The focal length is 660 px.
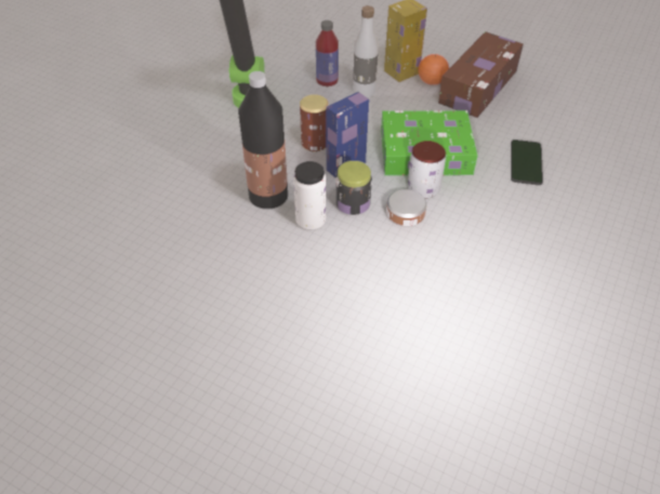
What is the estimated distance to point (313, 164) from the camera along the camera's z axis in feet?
4.364

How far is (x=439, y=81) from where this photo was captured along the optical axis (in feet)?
5.660

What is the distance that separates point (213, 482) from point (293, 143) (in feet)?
2.745

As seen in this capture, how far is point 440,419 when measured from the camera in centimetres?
111.8

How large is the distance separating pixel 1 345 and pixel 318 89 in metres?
0.980

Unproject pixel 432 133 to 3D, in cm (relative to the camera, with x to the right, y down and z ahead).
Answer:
(23.6, -26.2, 152.8)

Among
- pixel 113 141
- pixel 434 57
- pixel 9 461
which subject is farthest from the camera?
pixel 434 57

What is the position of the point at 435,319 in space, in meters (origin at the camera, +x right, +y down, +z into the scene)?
(0.199, 0.137, 1.255)

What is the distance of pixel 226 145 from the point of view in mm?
1593

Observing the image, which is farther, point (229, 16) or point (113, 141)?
point (113, 141)

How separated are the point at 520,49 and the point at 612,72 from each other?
277 millimetres

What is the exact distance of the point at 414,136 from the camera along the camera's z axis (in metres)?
1.520

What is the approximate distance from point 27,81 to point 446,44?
1150 mm

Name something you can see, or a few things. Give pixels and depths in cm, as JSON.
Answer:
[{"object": "can", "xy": [313, 122], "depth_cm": 150.8}, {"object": "jar", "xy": [353, 187], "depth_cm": 137.6}, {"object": "box", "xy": [479, 74], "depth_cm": 164.3}, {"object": "phone", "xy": [526, 162], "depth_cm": 153.9}]

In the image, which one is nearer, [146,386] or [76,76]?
[146,386]

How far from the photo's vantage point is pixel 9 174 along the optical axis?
1.524 metres

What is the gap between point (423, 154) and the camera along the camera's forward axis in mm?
1404

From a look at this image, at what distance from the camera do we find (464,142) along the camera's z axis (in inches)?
59.35
